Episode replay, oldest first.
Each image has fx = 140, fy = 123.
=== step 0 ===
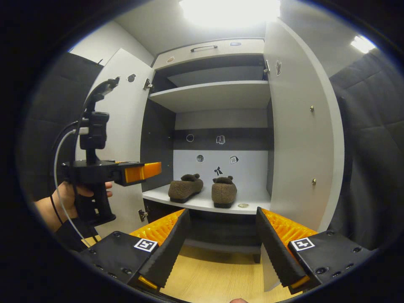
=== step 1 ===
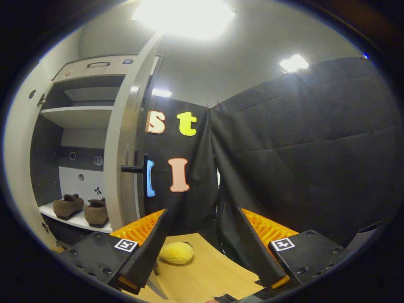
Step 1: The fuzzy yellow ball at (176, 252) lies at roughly 49.5 centimetres from the camera.
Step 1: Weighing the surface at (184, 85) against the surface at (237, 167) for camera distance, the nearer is the surface at (237, 167).
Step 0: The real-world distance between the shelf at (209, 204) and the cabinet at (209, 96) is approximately 46.4 centimetres.
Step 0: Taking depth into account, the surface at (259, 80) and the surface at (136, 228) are 75.6 centimetres apart.
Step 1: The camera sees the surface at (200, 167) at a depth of 133.0 centimetres.
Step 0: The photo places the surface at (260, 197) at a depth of 44.9 centimetres.
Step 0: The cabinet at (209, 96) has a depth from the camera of 51.3 centimetres.
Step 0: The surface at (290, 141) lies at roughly 20.3 centimetres from the camera.
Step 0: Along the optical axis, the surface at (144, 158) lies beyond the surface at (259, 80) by 13.3 centimetres.
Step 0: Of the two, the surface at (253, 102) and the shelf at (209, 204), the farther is the surface at (253, 102).
